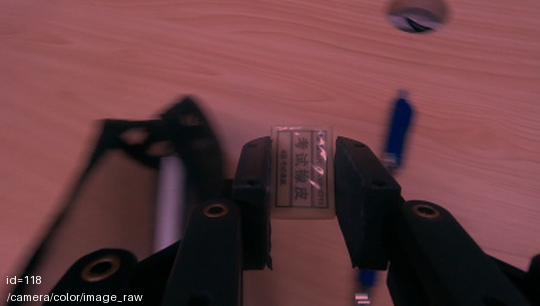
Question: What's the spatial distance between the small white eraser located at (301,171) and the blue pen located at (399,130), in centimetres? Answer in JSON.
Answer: {"value_cm": 11.5}

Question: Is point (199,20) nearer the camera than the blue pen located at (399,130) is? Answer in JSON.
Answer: {"value": false}

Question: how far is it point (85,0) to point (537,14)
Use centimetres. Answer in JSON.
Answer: {"value_cm": 42.9}

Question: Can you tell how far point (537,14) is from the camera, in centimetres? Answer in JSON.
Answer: {"value_cm": 22.4}

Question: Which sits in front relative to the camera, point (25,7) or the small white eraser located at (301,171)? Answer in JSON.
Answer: {"value": "small white eraser located at (301,171)"}

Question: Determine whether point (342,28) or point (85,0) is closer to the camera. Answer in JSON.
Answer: {"value": "point (342,28)"}

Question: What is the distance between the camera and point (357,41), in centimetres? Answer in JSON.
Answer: {"value_cm": 24.4}

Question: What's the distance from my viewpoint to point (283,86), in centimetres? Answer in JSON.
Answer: {"value_cm": 23.8}

